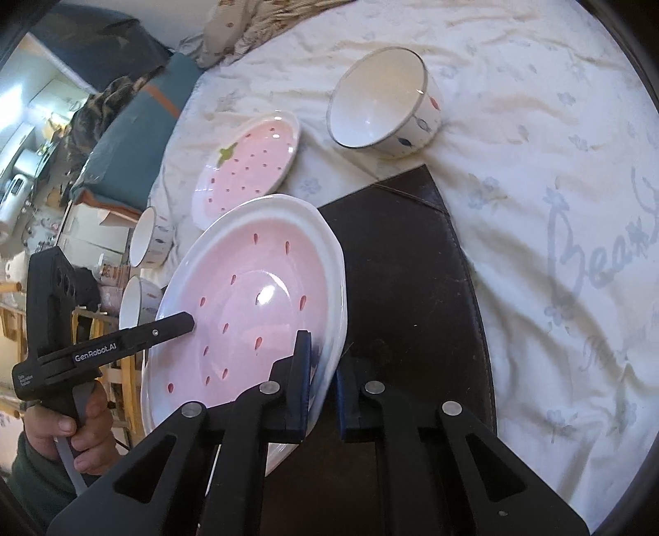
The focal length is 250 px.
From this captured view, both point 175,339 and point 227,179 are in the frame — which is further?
point 227,179

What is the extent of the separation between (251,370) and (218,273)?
8.7 centimetres

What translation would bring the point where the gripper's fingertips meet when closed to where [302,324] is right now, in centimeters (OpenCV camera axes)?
(-1.0, -1.0, 0.5)

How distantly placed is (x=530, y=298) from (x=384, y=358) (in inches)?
4.28

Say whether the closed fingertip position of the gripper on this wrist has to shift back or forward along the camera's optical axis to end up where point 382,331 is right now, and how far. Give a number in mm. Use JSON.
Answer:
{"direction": "forward", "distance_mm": 45}

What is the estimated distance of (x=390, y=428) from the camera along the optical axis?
0.06 metres

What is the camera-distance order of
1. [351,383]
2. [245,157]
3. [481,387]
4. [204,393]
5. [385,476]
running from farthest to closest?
1. [245,157]
2. [204,393]
3. [481,387]
4. [351,383]
5. [385,476]

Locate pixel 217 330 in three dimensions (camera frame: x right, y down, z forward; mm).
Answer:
(-77, 42, 177)

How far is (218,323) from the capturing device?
0.588 feet

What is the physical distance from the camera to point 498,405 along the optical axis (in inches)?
4.57

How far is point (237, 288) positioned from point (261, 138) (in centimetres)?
26.1

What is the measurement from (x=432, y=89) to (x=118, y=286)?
247.4cm

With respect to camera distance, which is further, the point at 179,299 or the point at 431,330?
the point at 179,299

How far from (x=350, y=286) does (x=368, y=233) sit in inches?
1.79

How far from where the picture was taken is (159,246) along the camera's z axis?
358 millimetres

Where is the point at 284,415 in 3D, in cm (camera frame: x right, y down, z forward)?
(-1.0, 4.2, 6.7)

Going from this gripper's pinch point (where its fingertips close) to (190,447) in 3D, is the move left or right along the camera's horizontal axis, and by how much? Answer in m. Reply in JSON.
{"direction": "left", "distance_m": 0.033}

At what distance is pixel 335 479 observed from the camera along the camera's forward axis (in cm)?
15.4

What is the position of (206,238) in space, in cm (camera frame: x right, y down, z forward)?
(-9.3, -2.9, 19.3)

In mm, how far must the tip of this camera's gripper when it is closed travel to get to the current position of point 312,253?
48

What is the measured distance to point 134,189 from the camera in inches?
18.23

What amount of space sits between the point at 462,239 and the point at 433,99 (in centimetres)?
10.9

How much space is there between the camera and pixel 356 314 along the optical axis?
0.19 metres

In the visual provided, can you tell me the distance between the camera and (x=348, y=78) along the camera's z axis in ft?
0.66

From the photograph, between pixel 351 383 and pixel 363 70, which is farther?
pixel 363 70

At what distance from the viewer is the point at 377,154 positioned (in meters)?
0.20

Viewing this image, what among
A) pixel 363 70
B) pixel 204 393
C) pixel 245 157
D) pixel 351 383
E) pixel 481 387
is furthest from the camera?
pixel 245 157
